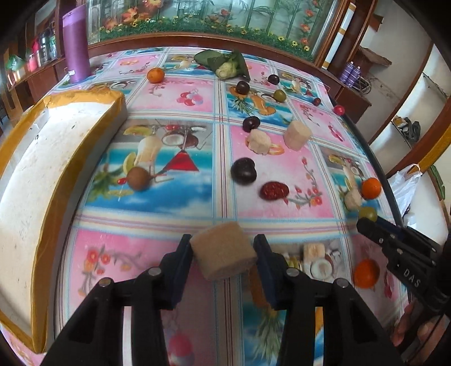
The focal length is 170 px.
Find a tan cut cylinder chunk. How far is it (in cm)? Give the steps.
Position in the image: (224, 253)
Edge pixels: (197, 261), (249, 240)
Span in pixels = √((249 − 197)² + (261 − 240)²) = 56 px
Actual span ≈ 3.4 cm
Depth = focal length × actual span ÷ span in pixels = 170 × 3.4 ÷ 56 = 10.3 cm
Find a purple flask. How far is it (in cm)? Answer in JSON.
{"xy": [345, 74], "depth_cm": 83.7}
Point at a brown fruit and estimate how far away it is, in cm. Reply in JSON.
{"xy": [138, 177], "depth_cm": 13.1}
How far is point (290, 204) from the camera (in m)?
0.169
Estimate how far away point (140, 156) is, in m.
0.163
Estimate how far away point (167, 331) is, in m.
0.091
